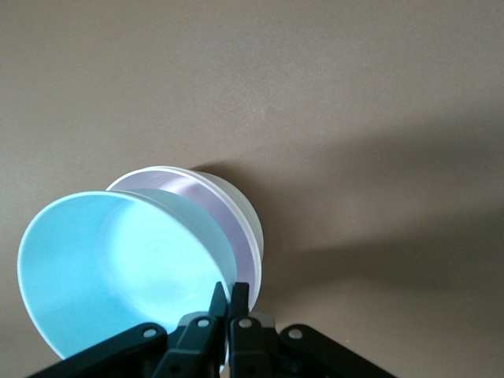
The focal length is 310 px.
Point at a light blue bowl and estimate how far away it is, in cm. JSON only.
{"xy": [111, 261], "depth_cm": 19.2}
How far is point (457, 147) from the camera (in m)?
0.176
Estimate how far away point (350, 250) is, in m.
0.206
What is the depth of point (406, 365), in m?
0.210
